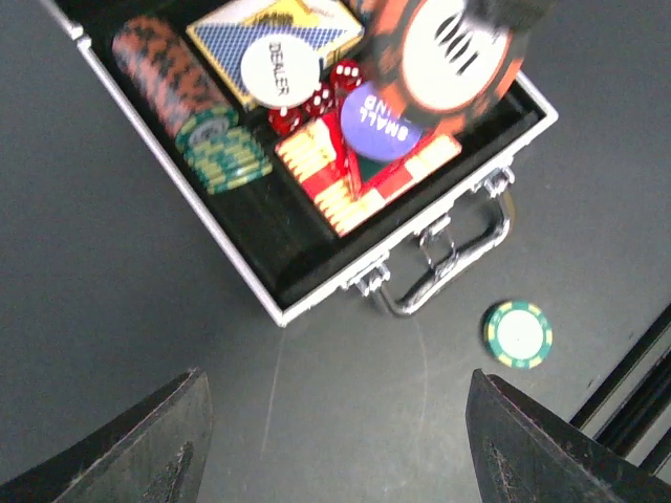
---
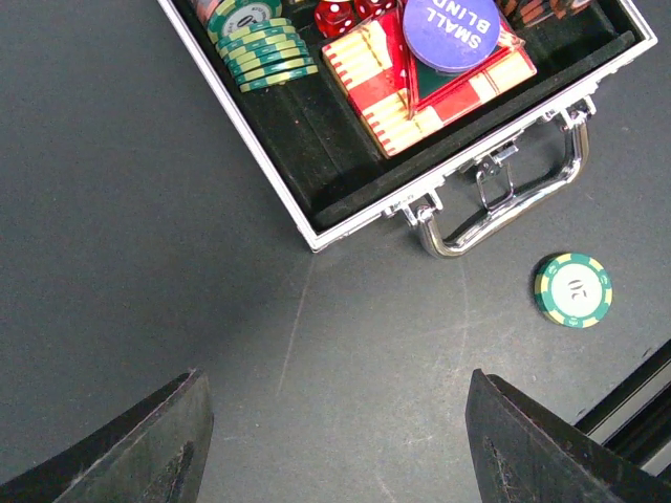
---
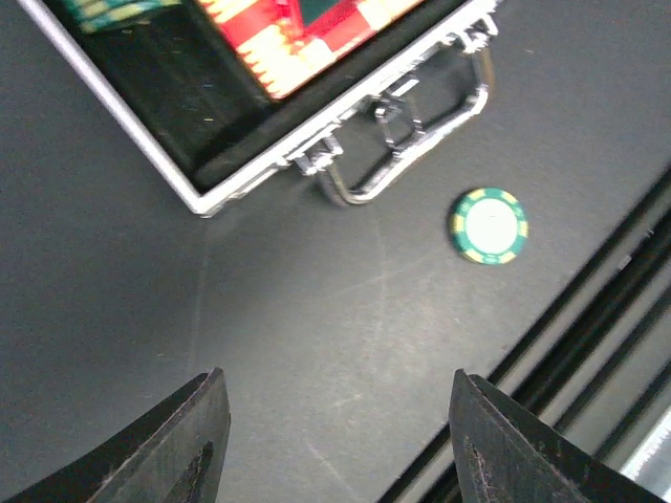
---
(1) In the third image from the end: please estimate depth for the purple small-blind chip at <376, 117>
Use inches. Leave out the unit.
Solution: 9.0
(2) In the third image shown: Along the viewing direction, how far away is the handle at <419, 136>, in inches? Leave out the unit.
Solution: 8.1
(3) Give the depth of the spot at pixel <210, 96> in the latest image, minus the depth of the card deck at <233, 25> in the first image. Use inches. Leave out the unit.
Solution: -2.5
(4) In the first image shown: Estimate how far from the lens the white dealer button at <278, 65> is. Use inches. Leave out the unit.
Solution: 9.6
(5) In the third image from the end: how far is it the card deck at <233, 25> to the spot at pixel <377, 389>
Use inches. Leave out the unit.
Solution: 9.4
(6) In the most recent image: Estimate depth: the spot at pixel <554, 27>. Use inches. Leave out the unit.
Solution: 8.9
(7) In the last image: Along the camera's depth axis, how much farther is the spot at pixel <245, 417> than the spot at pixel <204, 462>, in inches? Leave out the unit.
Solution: 4.5
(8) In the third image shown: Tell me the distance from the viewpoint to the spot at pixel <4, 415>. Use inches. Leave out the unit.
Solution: 7.0
